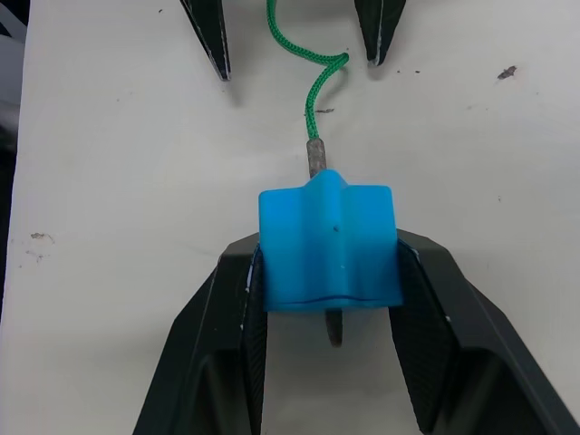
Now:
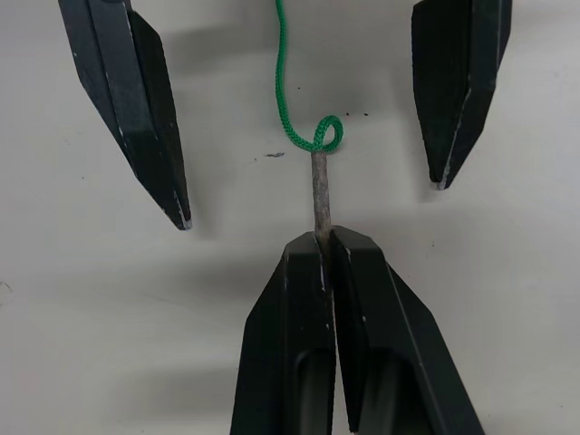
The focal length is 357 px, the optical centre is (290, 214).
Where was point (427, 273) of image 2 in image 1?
[490, 227]
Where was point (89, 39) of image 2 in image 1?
out of view
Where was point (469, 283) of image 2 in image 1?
[539, 238]
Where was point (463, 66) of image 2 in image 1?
moved
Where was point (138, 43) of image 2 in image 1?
out of view
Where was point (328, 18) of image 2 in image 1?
out of view
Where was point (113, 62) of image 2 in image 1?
out of view
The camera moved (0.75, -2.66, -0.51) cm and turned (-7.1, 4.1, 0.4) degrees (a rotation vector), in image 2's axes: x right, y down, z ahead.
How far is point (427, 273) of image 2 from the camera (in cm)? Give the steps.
Same point in image 1: (490, 227)
Lens distortion: small
Corrected for the turn = (490, 227) rotated by (7.1, -4.1, -0.4) degrees = (458, 182)
Parallax in y = 182 - 273 = -91 px
Pixels from centre = 182 - 214 = -32 px
Depth = (focal length · move down - pixels from centre · move ahead) / parallax = (357 · (-2.66) - (-32) · (-0.51)) / (-91) = (-949.62 - 16.32) / (-91) = -965.94 / (-91) = 10.6 cm
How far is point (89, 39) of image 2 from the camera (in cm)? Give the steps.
Same point in image 1: out of view, so can't triangulate
Depth ≈ 7.3 cm
